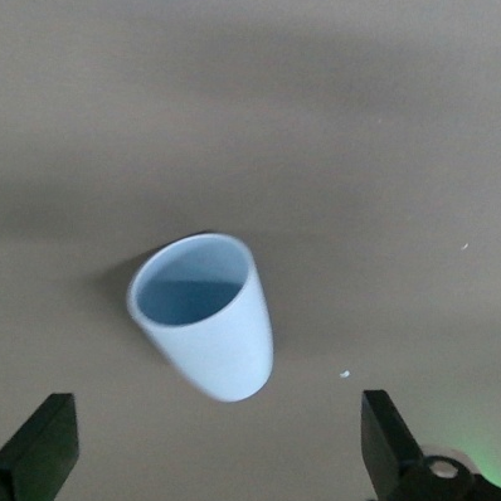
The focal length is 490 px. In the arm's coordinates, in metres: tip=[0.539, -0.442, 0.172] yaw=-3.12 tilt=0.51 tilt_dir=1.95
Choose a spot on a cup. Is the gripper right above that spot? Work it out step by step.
Cup: pixel (195, 298)
Where the gripper would land: (179, 194)
Offset right in the picture ≈ 0.003 m
Offset up in the picture ≈ -0.085 m
Picture right, in the arm's axes = (cos(yaw), sin(yaw)) = (cos(-3.12), sin(-3.12)) = (-1.000, -0.022)
Picture up, in the arm's axes = (-sin(yaw), cos(yaw)) = (0.022, -1.000)
Move = offset right × picture right + offset up × picture up = 0.003 × (-1.000, -0.022) + (-0.085) × (0.022, -1.000) = (-0.005, 0.085) m
Target = tip + move = (0.539, -0.442) + (-0.005, 0.085) = (0.534, -0.357) m
Distance to move = √((-0.005)² + 0.085²) = 0.085 m
Lined up (within 0.02 m)? 0.085 ≥ 0.02, so no
